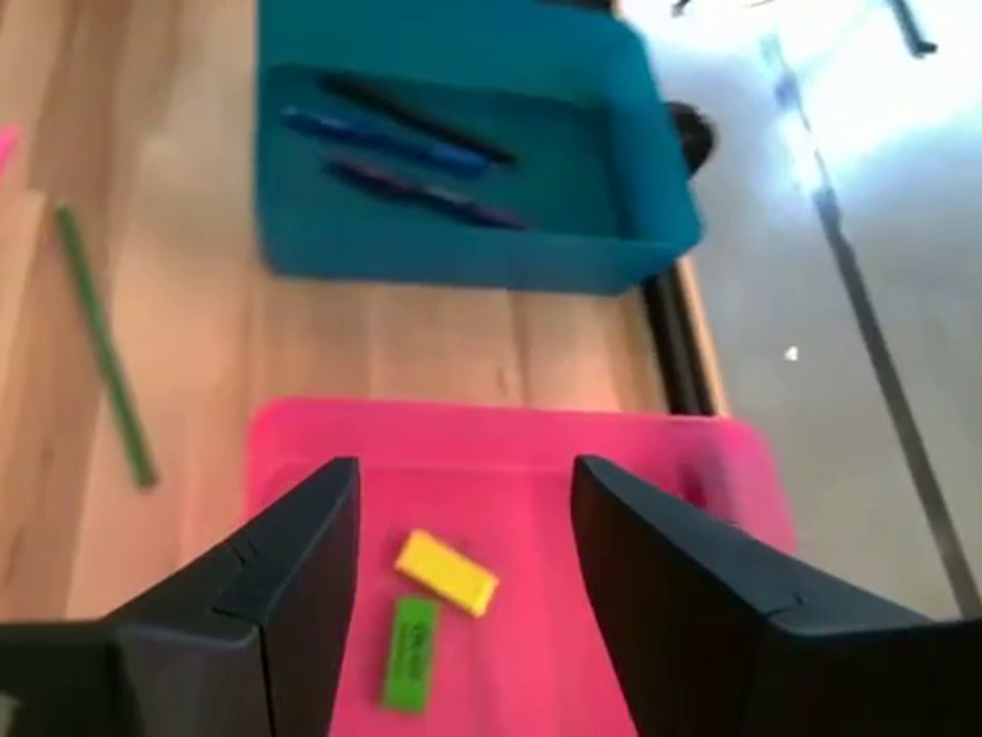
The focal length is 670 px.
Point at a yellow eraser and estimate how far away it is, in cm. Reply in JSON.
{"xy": [444, 570], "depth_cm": 32.2}
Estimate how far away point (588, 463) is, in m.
0.102
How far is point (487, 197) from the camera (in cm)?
44.2
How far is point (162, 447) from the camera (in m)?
0.322
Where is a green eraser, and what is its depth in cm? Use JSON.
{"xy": [410, 654], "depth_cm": 30.4}
